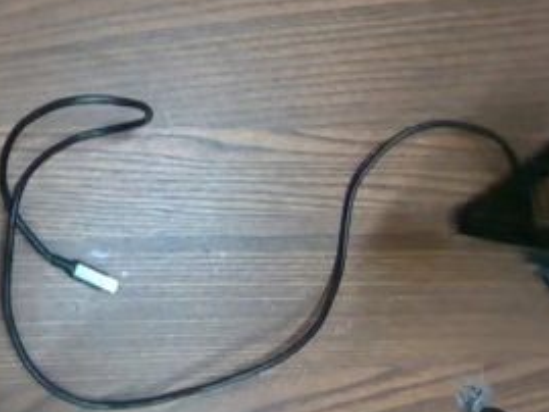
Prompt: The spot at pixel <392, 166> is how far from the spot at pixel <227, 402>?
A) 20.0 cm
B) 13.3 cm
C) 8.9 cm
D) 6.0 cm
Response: A

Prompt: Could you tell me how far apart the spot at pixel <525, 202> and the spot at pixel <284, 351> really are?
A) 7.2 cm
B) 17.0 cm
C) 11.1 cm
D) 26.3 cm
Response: B

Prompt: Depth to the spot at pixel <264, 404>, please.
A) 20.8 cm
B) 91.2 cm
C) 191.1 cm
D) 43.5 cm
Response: D

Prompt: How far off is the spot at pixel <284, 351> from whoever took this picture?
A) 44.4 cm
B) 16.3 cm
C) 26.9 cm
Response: A

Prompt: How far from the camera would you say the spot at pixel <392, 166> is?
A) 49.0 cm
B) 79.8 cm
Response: A

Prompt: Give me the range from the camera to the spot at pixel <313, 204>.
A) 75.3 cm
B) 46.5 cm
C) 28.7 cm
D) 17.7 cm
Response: B

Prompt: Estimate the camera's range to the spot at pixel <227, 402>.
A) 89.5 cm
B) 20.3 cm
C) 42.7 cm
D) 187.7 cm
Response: C

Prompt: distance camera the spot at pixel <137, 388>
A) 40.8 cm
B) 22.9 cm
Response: A

